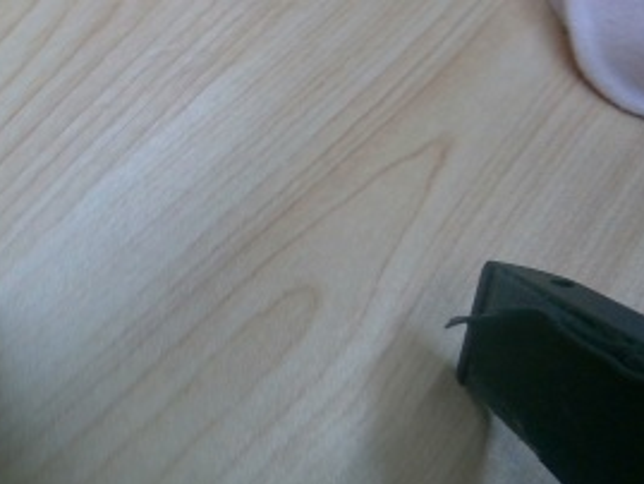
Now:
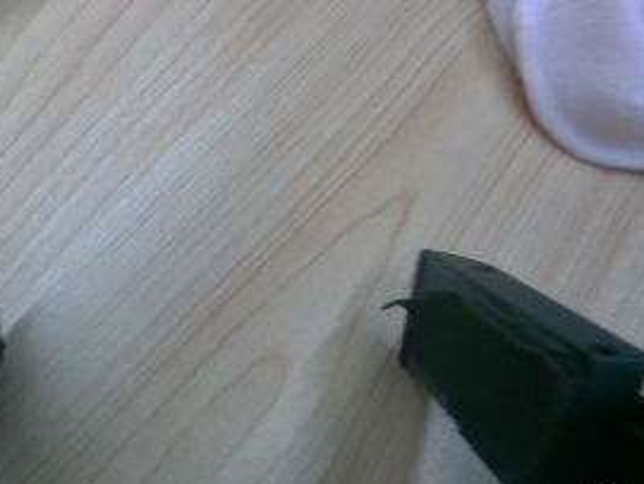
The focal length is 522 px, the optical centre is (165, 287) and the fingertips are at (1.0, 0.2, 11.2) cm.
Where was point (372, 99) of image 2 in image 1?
[412, 46]
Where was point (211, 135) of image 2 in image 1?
[248, 78]
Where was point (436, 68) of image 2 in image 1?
[479, 17]
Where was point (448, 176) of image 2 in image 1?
[487, 123]
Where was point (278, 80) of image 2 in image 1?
[317, 25]
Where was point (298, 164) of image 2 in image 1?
[334, 106]
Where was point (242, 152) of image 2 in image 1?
[279, 94]
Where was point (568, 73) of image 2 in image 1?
[618, 20]
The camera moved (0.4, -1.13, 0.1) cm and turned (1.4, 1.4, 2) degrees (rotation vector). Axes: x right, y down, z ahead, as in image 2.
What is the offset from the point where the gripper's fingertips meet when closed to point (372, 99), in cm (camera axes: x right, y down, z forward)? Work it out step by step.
Same point in image 1: (412, 46)
Lens distortion: small
With the camera's turn undone = (412, 46) rotated by (-1.4, -1.4, -2) degrees = (386, 56)
Parallax in y = 56 - 99 = -43 px
Pixels from centre = 56 - 287 = -231 px
Depth = (focal length × move down - pixels from centre × move ahead) / parallax = (522 × (-1.13) - (-231) × 0.1) / (-43) = (-589.86 - (-23.1)) / (-43) = -566.76 / (-43) = 13.2 cm
Right of the camera = (x - centre x) × depth / focal length = (372 - 165) × 13.2 / 522 = 5.2 cm
Down from the camera = (y - centre y) × depth / focal length = (99 - 287) × 13.2 / 522 = -4.8 cm
Offset = (right, down, depth) - fingertips = (5.2, -4.8, 13.2) - (1.0, 0.2, 11.2) = (4.2, -5.0, 2.0) cm
Would closing now pinch that exact spot? no
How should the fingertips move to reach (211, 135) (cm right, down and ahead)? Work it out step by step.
Same point in image 1: (248, 78)
Lens distortion: small
With the camera's turn undone = (248, 78) rotated by (-1.4, -1.4, -2) degrees = (227, 91)
Parallax in y = 91 - 135 = -44 px
Pixels from centre = 91 - 287 = -196 px
Depth = (focal length × move down - pixels from centre × move ahead) / parallax = (522 × (-1.13) - (-196) × 0.1) / (-44) = (-589.86 - (-19.6)) / (-44) = -570.26 / (-44) = 13.0 cm
Right of the camera = (x - centre x) × depth / focal length = (211 - 165) × 13.0 / 522 = 1.1 cm
Down from the camera = (y - centre y) × depth / focal length = (135 - 287) × 13.0 / 522 = -3.8 cm
Offset = (right, down, depth) - fingertips = (1.1, -3.8, 13.0) - (1.0, 0.2, 11.2) = (0.1, -4.0, 1.8) cm
Would closing now pinch that exact spot? no
